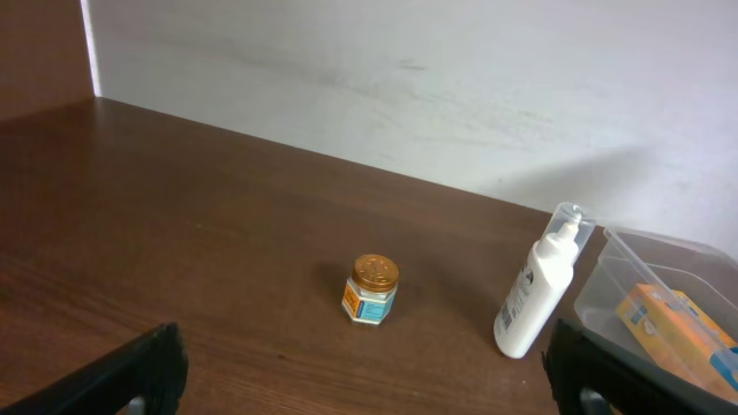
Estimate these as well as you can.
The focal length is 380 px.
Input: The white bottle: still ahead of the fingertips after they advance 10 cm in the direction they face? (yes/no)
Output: yes
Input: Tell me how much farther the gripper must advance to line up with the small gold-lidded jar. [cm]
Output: 17.2 cm
